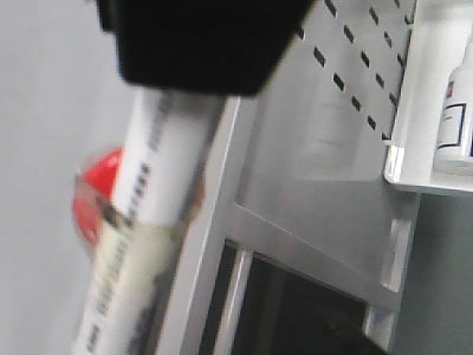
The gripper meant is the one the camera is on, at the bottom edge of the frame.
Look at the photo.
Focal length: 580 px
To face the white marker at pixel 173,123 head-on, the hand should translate 0.4 cm right and 4.9 cm up.
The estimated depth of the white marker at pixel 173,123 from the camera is 9.1 cm.
